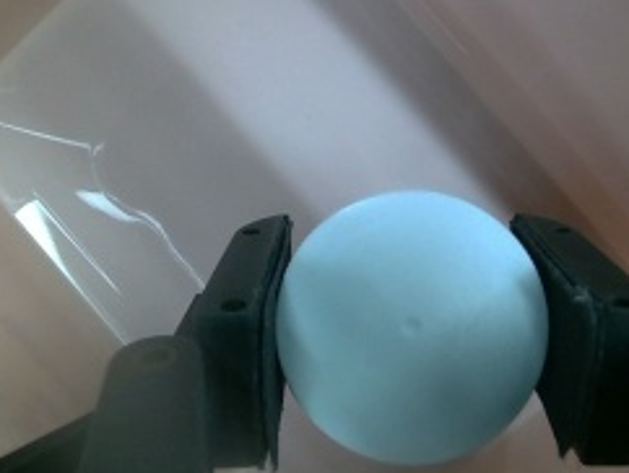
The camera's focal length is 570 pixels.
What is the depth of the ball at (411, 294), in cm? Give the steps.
Physical size: about 4.0 cm
Opposite edges: (411, 193), (411, 463)
Size in the image = 463 - 193 = 270 px
Distance from the camera = focal length * physical size / size in the image = 570 * 4.0 / 270 = 8.4 cm
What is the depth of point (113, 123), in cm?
18.8
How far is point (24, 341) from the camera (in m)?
0.198
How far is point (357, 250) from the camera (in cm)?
8.5
